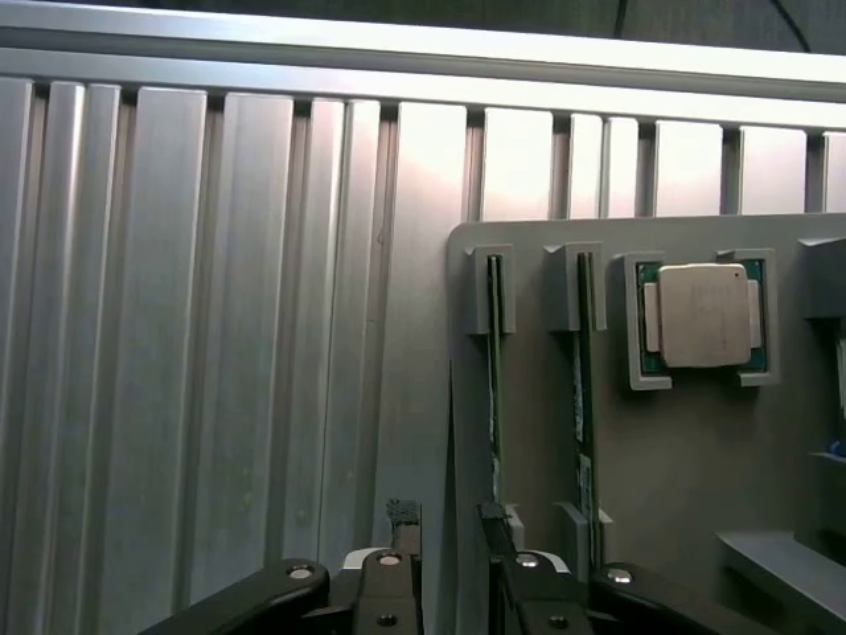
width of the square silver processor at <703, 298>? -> Maybe 3.8 centimeters.
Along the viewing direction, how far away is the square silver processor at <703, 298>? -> Looks like 21.5 centimeters.
